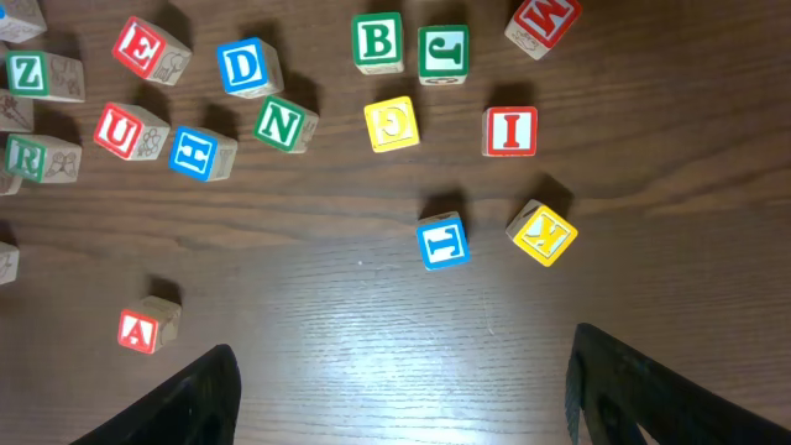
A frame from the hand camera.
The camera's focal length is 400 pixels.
Query: Would a right-to-left scan of this photo reach the yellow block at (x=391, y=121) before the cube at (x=539, y=230)?
A) yes
B) no
Result: B
Query: A scan reads the image's pixels row by row starting from the top. Which does it reach first, the blue block at (x=440, y=235) or the yellow block at (x=391, y=121)?
A) the yellow block
B) the blue block
Result: A
Query: Which side of the image has the cube at (x=539, y=230) in it, left or right?
A) right
B) left
Result: A
